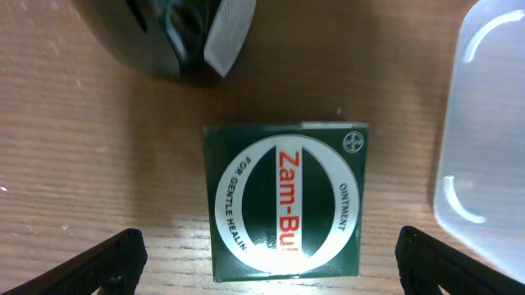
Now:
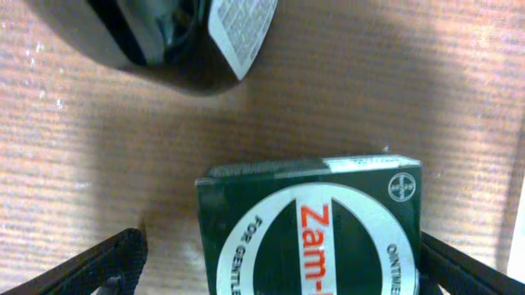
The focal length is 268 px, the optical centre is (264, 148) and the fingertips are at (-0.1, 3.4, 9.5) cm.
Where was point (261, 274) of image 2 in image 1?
[248, 198]
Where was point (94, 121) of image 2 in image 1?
[109, 98]
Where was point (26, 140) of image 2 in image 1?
[55, 115]
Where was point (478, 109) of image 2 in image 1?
[410, 78]
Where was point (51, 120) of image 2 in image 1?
[73, 98]
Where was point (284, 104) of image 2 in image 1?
[260, 88]
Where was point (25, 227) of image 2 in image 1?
[57, 184]
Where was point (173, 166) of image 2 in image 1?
[174, 131]
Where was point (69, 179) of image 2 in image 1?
[91, 144]
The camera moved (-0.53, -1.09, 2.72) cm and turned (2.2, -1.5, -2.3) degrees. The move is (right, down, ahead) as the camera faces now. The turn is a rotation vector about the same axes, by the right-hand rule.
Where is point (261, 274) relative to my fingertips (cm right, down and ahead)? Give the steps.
Match in image 1: (248, 198)
Lens distortion: small
With the camera's turn undone = (248, 198) rotated by (-2.2, 1.5, 2.3) degrees = (253, 208)
Disparity in y = 208 - 274 = -66 px
Pixels from centre = 208 - 148 = 60 px
Depth = (focal length × move down - pixels from centre × move ahead) / disparity = (268 × (-1.09) - 60 × 2.72) / (-66) = (-292.12 - 163.2) / (-66) = -455.32 / (-66) = 6.9 cm
Right of the camera = (x - centre x) × depth / focal length = (261 - 264) × 6.9 / 268 = -0.1 cm
Down from the camera = (y - centre y) × depth / focal length = (274 - 148) × 6.9 / 268 = 3.2 cm
From the fingertips = (right, down, depth) - fingertips = (-0.1, 3.2, 6.9) - (-0.1, 3.4, 9.5) = (0.0, -0.2, -2.6) cm
Is that point where the fingertips would close? maybe
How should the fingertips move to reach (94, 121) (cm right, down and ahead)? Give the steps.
Match in image 1: (109, 98)
Lens distortion: small
With the camera's turn undone = (109, 98) rotated by (-2.2, 1.5, 2.3) degrees = (121, 103)
Disparity in x = 121 - 94 = 27 px
Pixels from centre = 121 - 264 = -143 px
Depth = (focal length × move right - pixels from centre × move ahead) / disparity = (268 × (-0.53) - (-143) × 2.72) / 27 = (-142.04 - (-388.96)) / 27 = 246.92 / 27 = 9.1 cm
Right of the camera = (x - centre x) × depth / focal length = (94 - 264) × 9.1 / 268 = -5.8 cm
Down from the camera = (y - centre y) × depth / focal length = (121 - 148) × 9.1 / 268 = -0.9 cm
From the fingertips = (right, down, depth) - fingertips = (-5.8, -0.9, 9.1) - (-0.1, 3.4, 9.5) = (-5.7, -4.3, -0.4) cm
Is that point where the fingertips would close? no
